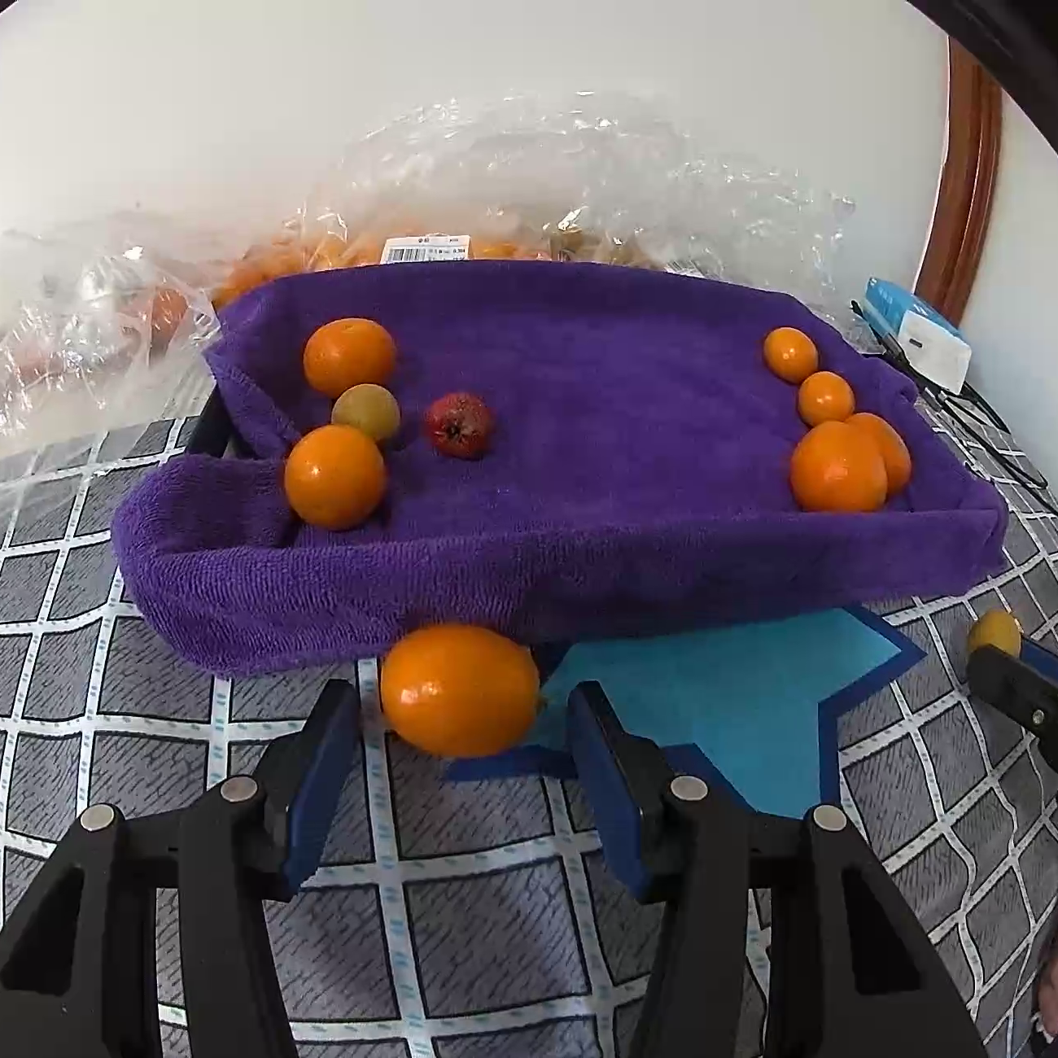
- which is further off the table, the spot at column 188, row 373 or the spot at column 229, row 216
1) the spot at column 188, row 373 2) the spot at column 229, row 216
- 2) the spot at column 229, row 216
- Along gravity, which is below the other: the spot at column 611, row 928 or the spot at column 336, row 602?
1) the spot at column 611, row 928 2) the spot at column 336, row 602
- 1) the spot at column 611, row 928
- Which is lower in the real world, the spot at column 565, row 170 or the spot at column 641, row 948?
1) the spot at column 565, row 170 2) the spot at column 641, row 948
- 2) the spot at column 641, row 948
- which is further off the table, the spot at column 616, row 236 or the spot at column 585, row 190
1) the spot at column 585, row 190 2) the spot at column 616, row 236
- 1) the spot at column 585, row 190
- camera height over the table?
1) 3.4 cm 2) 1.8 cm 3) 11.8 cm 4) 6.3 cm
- 3) 11.8 cm
